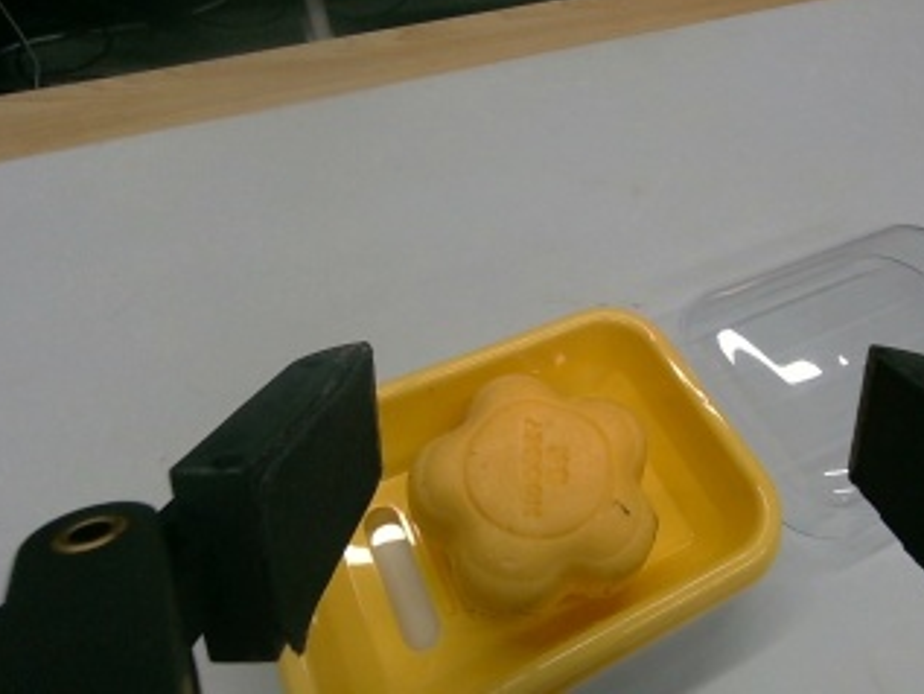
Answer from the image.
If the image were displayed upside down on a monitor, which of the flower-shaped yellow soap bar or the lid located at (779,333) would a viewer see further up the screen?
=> the flower-shaped yellow soap bar
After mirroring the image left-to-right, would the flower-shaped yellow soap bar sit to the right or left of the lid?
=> right
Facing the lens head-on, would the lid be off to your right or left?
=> left
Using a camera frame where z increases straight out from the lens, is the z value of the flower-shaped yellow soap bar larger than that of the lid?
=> no
